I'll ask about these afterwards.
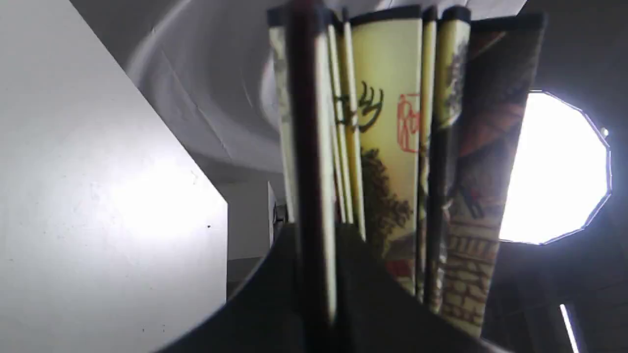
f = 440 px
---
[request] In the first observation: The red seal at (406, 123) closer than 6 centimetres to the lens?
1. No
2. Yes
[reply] 1. No
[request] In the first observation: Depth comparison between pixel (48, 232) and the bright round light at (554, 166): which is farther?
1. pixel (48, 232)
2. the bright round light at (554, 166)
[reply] 2. the bright round light at (554, 166)
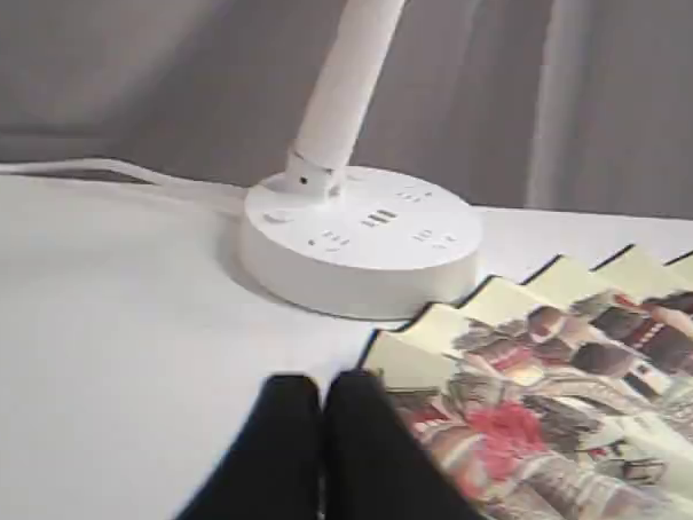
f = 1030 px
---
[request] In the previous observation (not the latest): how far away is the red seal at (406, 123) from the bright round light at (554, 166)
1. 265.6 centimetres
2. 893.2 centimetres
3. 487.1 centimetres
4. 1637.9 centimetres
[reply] 1. 265.6 centimetres
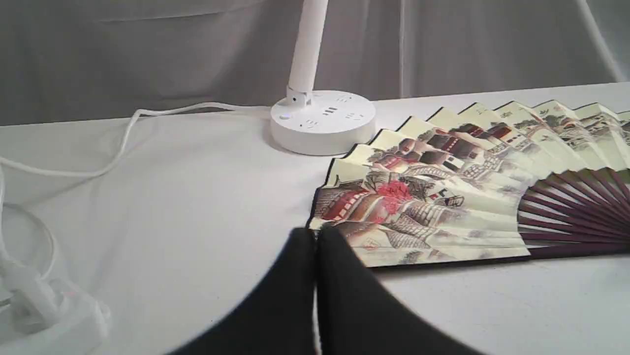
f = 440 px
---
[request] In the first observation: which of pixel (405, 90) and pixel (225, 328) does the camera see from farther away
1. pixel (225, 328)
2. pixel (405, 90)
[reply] 2. pixel (405, 90)
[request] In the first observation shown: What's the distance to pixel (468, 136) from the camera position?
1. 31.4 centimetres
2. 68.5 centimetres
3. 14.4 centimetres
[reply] 3. 14.4 centimetres
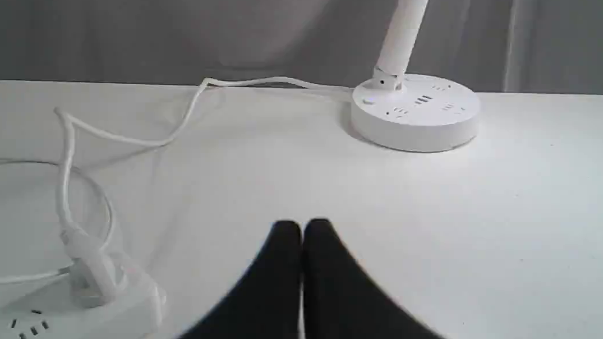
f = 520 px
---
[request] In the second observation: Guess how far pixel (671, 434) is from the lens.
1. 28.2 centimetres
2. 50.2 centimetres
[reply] 2. 50.2 centimetres
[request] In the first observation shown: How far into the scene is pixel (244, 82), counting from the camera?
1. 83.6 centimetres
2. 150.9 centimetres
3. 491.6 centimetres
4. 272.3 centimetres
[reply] 2. 150.9 centimetres
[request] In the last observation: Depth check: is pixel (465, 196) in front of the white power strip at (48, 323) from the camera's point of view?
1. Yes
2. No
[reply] 2. No
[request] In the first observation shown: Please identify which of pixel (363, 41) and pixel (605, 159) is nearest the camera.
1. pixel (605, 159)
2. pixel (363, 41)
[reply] 2. pixel (363, 41)
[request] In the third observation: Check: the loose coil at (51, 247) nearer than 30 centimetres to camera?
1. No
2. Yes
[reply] 1. No
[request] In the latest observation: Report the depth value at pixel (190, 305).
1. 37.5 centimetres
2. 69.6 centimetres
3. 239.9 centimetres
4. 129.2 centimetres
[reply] 1. 37.5 centimetres
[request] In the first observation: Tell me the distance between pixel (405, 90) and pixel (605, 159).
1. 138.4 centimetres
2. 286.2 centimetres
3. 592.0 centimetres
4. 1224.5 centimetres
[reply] 2. 286.2 centimetres
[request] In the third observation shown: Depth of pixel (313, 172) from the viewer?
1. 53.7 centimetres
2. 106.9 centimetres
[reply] 1. 53.7 centimetres
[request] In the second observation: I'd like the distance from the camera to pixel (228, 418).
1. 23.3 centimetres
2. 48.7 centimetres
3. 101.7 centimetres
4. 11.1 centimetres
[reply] 2. 48.7 centimetres
